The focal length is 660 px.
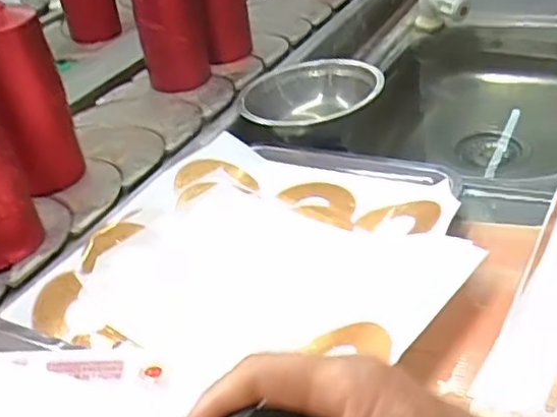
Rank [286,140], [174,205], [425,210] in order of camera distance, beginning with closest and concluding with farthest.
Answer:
[425,210] → [174,205] → [286,140]

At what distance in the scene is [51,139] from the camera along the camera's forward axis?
0.66 meters

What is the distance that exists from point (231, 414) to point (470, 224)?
1.263 ft

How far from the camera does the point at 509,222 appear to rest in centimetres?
58.1

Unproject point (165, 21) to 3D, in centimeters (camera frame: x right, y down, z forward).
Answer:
(-14.4, -23.9, 84.0)

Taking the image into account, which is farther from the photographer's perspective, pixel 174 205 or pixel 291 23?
pixel 291 23

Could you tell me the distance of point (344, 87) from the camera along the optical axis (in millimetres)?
794

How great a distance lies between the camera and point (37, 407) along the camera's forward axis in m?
0.42

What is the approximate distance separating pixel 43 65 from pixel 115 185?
0.446 ft

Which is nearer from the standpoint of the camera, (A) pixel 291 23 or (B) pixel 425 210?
(B) pixel 425 210

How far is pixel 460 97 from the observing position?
989 millimetres

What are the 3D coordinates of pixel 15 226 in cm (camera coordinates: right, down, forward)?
(-23.1, 1.5, 58.4)

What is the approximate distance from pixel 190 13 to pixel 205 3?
1.22 inches

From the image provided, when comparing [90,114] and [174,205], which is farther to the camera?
[90,114]

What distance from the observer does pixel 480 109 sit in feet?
3.26

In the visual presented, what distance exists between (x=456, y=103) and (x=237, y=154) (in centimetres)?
45.2

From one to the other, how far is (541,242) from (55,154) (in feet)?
1.53

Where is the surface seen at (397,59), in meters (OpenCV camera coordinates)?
(0.171, -0.213, 0.929)

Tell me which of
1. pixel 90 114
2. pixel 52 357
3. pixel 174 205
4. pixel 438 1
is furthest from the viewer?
pixel 438 1

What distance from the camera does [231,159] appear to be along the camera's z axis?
0.71m

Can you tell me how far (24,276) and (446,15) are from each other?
2.289ft

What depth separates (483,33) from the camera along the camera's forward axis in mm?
973

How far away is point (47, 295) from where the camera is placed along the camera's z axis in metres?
0.53
